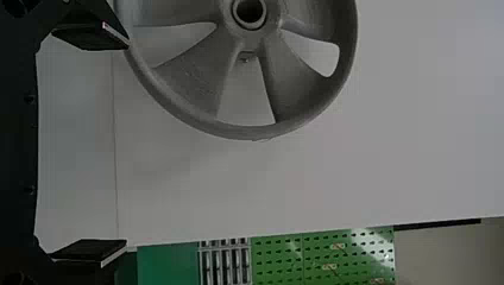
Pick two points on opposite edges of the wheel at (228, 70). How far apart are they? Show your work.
Actual size ≈ 25.2 cm
Edge pixels: (133, 70), (350, 70)
Apparent size = 350 − 133 = 217 px
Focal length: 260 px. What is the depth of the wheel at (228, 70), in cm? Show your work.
Depth = focal length × actual size / apparent size = 260 × 25.2 / 217 = 30.2 cm
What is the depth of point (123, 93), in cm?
37.8
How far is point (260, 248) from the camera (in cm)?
123.8
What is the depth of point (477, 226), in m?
1.445
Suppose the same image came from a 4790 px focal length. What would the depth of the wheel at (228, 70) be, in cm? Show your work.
Depth = focal length × actual size / apparent size = 4790 × 25.2 / 217 = 556.3 cm
